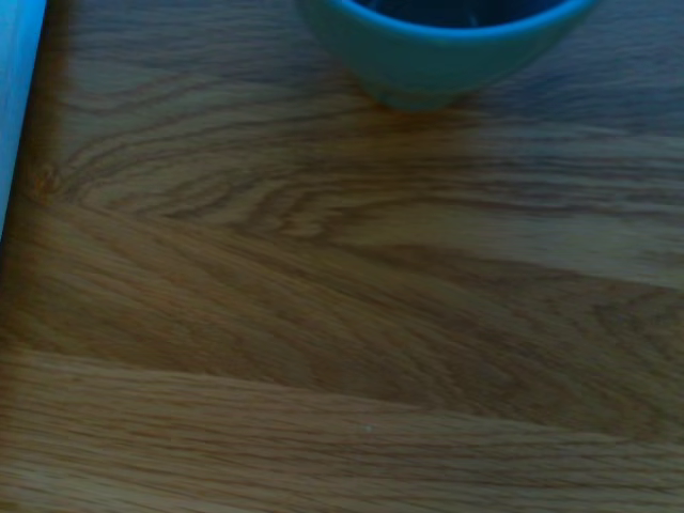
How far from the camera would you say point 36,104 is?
0.716 feet

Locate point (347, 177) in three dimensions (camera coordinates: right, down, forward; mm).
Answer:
(-1, -28, 215)

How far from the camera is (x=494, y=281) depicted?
0.698 ft

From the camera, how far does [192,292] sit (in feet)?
0.704

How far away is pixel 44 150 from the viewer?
0.713 feet

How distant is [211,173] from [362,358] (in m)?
0.080

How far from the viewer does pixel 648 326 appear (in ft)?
0.692

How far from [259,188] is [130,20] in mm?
72

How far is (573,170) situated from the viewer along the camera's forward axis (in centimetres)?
21.4

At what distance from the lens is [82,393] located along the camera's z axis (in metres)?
0.214

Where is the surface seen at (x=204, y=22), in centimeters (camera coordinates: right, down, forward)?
(-4.9, -8.0, 21.8)

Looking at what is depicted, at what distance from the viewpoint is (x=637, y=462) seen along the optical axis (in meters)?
0.209

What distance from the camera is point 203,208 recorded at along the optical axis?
21.5cm

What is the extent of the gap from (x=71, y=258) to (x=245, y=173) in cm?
6.4

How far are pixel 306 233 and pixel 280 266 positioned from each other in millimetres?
14

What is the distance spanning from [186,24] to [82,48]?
0.036 metres

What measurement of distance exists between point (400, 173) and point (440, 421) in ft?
0.273

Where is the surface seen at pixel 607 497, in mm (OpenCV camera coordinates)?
(83, 77, 208)
